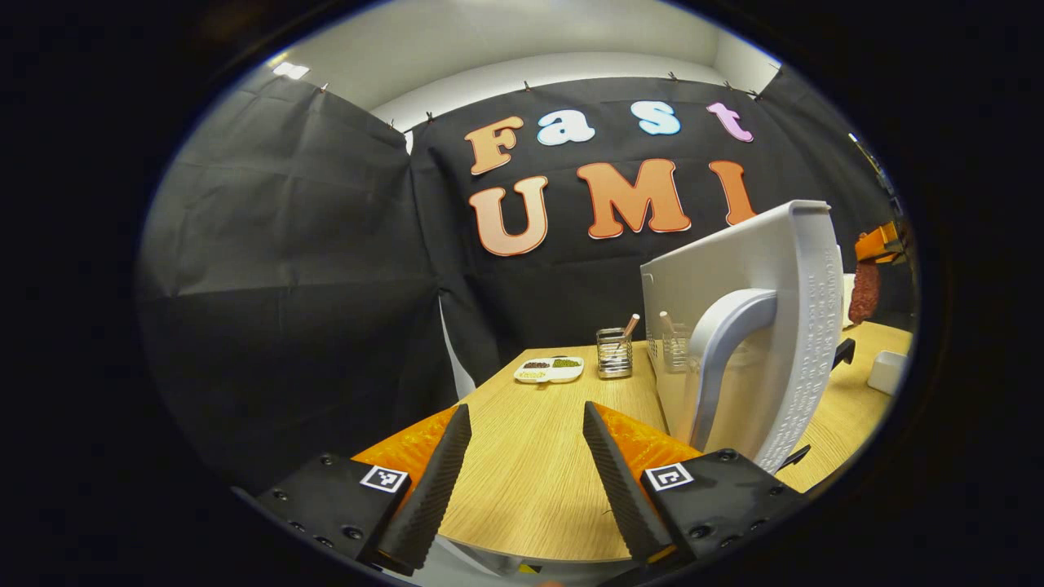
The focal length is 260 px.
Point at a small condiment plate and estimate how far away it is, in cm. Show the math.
Pixel: (527, 373)
Endpoints: (517, 369), (582, 369)
Apparent span = 582 - 517 = 65 px
True span: about 15.9 cm
Depth = focal length * true span / apparent span = 260 * 15.9 / 65 = 63.6 cm
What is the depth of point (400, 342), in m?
0.806
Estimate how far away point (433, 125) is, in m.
1.037
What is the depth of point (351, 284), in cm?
65.8
